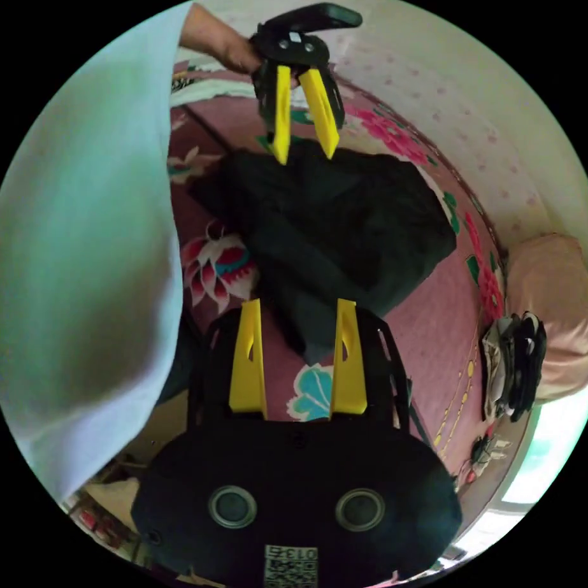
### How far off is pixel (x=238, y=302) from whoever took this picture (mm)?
285 mm

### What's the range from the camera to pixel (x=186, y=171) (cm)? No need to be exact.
32 cm

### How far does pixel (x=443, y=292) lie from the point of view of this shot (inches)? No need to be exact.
18 in

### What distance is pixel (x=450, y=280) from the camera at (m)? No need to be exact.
0.48 m

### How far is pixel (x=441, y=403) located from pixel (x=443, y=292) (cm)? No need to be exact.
35 cm

